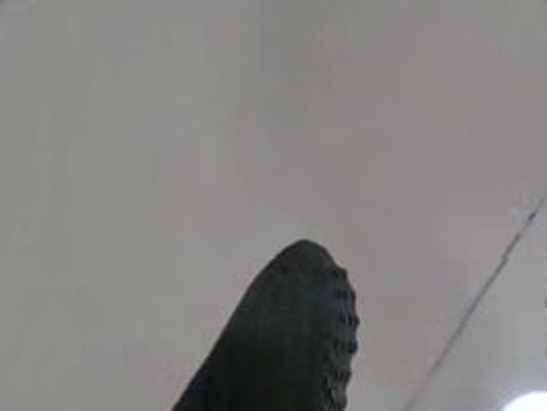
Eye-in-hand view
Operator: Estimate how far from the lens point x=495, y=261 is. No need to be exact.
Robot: It's roughly 65 centimeters from the lens.
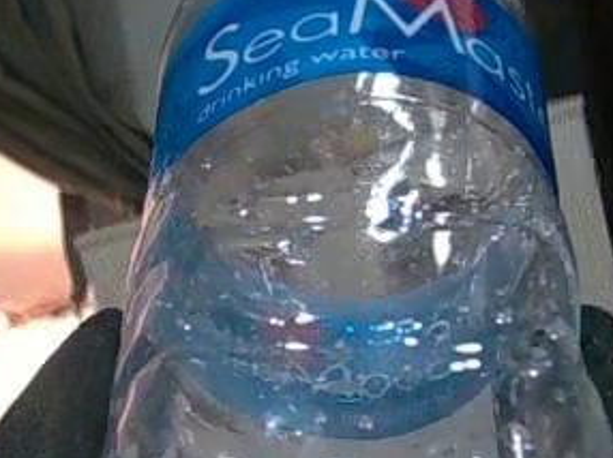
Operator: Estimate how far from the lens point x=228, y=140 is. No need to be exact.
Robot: It's roughly 9 centimeters from the lens.
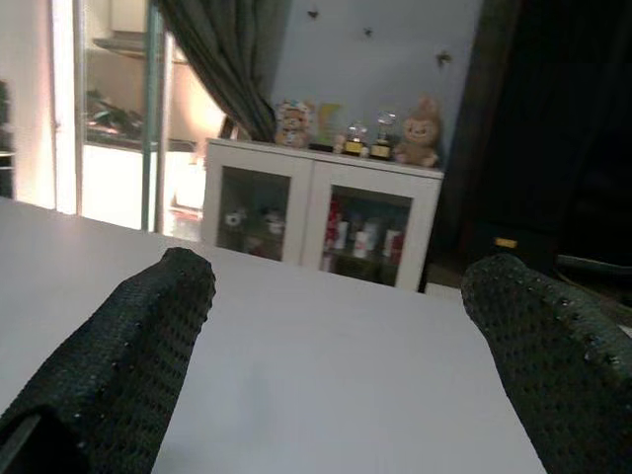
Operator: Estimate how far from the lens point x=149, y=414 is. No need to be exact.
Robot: It's roughly 7 centimeters from the lens.
